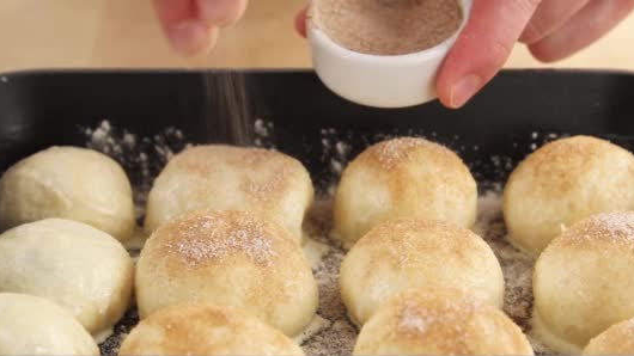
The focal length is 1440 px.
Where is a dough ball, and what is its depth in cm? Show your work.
Pixel: (206, 333)
Edge pixels: (129, 333), (302, 350)
Span in the image = √((302 - 129)² + (350 - 333)²) = 174 px
Physical span ≈ 5.8 cm
Distance = focal length · physical span / span in the image = 1440 · 5.8 / 174 = 48.0 cm
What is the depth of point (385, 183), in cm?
58.2
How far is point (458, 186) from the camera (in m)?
0.585
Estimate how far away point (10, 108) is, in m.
0.606
